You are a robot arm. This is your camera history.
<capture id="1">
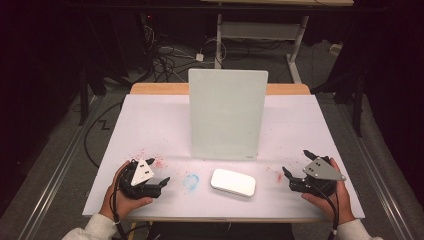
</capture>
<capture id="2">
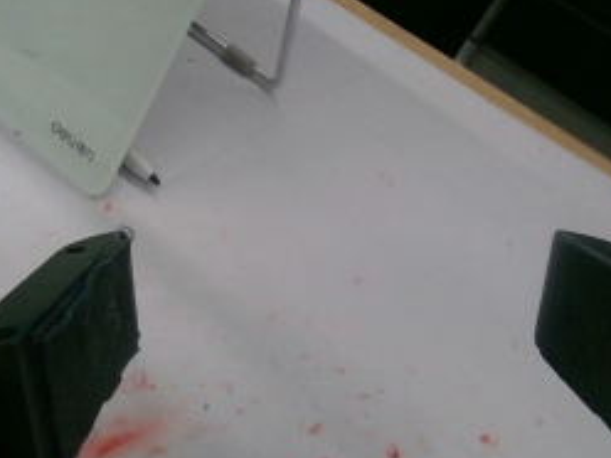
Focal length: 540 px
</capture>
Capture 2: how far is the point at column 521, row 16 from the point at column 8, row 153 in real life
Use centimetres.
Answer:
about 150.8 centimetres
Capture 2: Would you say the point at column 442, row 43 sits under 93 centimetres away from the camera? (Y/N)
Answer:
N
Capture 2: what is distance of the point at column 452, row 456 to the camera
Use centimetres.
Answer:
about 17.9 centimetres
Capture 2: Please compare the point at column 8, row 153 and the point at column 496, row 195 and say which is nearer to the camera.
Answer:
the point at column 8, row 153
